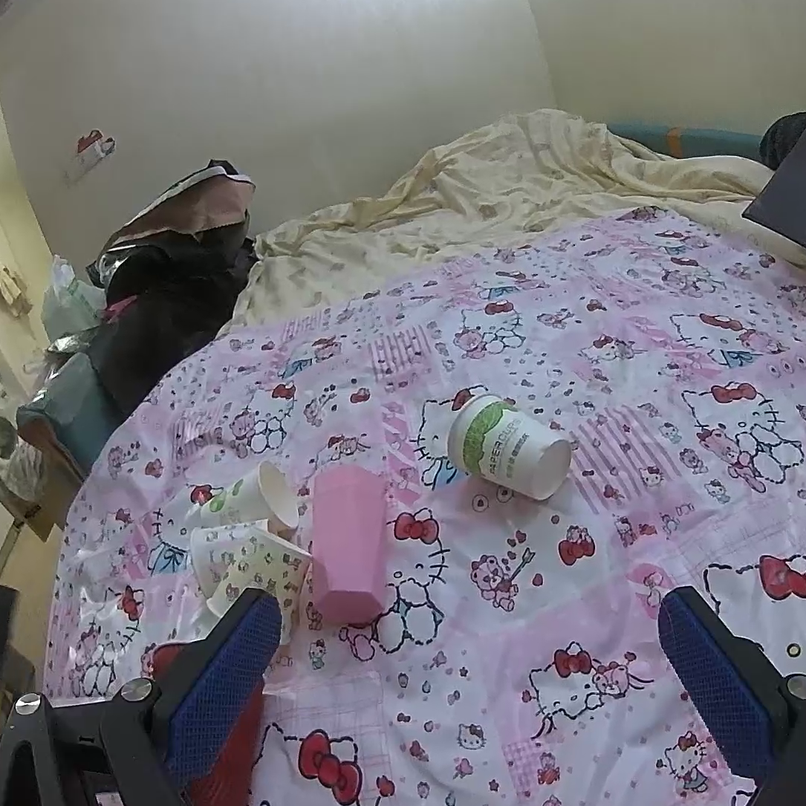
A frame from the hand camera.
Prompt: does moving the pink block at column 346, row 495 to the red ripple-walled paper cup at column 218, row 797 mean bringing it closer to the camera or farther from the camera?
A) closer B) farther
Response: A) closer

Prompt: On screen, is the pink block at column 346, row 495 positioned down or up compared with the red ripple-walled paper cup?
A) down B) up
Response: B) up

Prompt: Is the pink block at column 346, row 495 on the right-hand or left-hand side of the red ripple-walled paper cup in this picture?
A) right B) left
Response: A) right

